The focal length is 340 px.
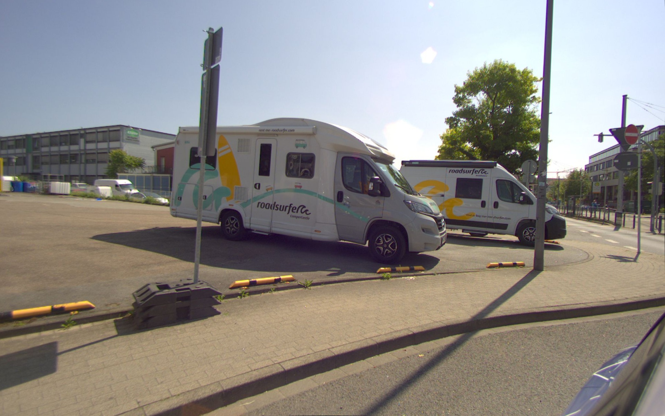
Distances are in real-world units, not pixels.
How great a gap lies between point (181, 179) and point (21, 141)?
8382 centimetres

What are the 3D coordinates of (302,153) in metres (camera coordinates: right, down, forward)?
(-0.53, -1.04, 7.31)

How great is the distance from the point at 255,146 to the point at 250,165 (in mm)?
445

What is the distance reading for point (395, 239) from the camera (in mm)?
6564

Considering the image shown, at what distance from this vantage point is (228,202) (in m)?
8.25

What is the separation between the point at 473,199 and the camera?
11384mm

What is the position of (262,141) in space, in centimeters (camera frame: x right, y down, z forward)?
(-149, -137, 779)

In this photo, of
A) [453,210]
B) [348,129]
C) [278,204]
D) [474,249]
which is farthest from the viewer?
[453,210]

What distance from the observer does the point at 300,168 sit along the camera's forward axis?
735 cm

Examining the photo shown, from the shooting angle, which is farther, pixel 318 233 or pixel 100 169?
pixel 100 169

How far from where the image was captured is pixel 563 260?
308 inches

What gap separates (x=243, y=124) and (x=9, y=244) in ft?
17.5

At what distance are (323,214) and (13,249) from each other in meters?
5.51

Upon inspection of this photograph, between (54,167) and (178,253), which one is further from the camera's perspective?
(54,167)

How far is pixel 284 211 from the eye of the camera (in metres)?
7.57

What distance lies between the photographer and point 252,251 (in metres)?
7.16

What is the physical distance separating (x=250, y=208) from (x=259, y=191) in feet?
1.50

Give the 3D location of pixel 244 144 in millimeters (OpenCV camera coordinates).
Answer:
(-1969, -1353, 8051)

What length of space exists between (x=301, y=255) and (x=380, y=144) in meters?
2.87

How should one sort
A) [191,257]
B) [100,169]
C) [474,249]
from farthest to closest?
[100,169]
[474,249]
[191,257]

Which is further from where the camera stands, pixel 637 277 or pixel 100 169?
pixel 100 169

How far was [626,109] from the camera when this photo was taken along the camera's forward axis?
2778 cm

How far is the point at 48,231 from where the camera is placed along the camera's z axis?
779 centimetres
